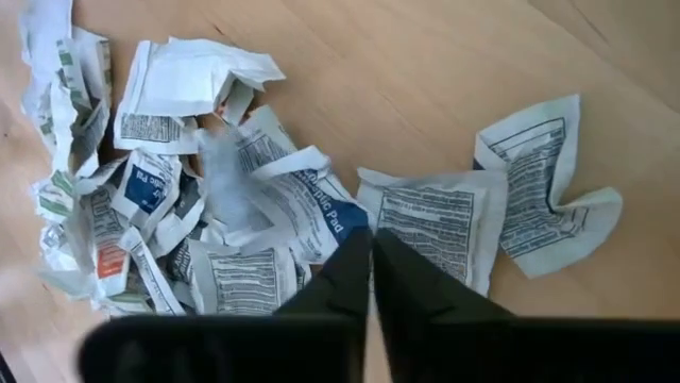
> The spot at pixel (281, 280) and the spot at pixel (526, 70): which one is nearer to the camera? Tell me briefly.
Looks like the spot at pixel (526, 70).
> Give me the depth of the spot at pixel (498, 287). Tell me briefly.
11.4 centimeters, roughly.
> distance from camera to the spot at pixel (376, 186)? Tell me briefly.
Maybe 12.7 centimeters.
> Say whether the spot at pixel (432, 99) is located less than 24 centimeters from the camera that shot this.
yes
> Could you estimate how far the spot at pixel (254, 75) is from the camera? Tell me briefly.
13.1 centimeters, roughly.
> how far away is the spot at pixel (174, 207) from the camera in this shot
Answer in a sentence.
It's 16.9 centimeters away.
